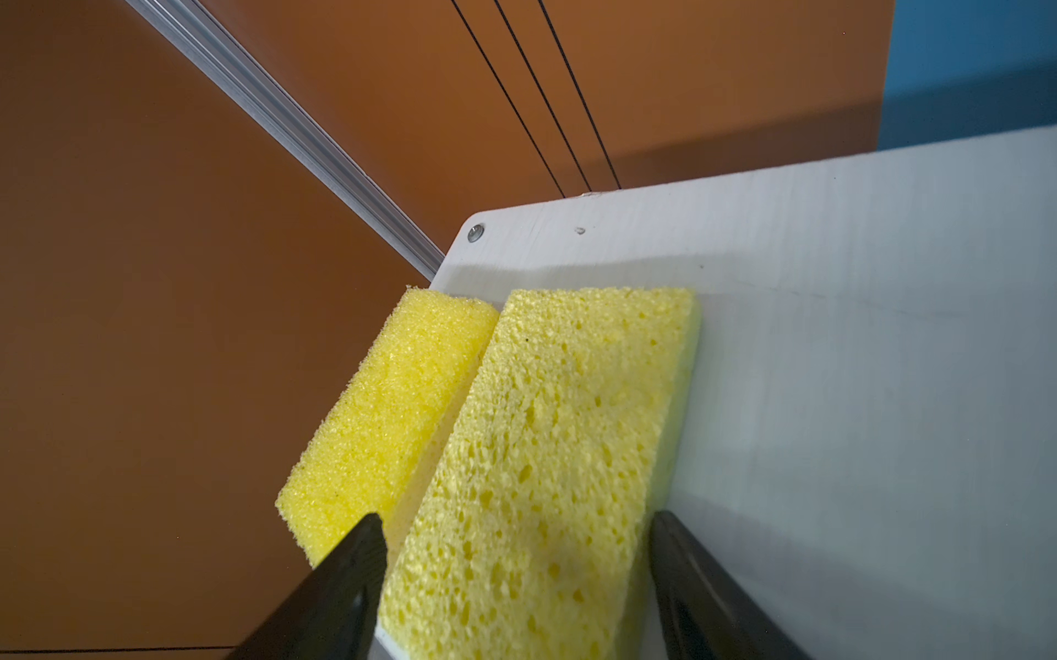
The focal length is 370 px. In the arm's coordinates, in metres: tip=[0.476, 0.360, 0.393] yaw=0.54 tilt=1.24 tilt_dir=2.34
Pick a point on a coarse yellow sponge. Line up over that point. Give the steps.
Coarse yellow sponge: at (549, 435)
Where the gripper would land: (537, 540)
Error right in the image ≈ 0.007 m
Error up in the image ≈ 0.026 m
Image right, in the arm's axes = (cos(yaw), sin(yaw)) = (cos(0.54), sin(0.54)) = (0.858, 0.514)
Image up, in the arm's axes = (-sin(yaw), cos(yaw)) = (-0.514, 0.858)
Move = error right · image right + error up · image up = 0.007 · (0.858, 0.514) + 0.026 · (-0.514, 0.858) = (-0.007, 0.026) m
Goal = tip + move = (0.476, 0.360) + (-0.007, 0.026) = (0.469, 0.386) m
Length of the move = √((-0.007)² + 0.026²) = 0.027 m
Lined up before the move (within 0.02 m)? 0.027 ≥ 0.02, so no
